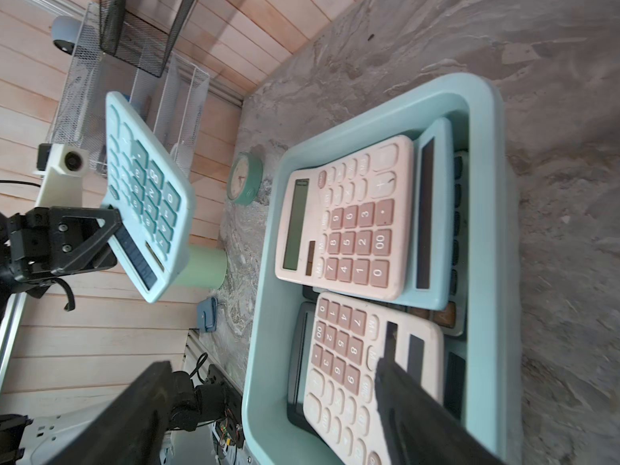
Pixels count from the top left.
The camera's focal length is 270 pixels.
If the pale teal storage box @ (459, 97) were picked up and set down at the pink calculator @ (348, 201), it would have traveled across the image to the left.
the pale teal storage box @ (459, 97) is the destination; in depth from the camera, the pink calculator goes closer
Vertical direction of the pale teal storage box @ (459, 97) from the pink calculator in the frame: up
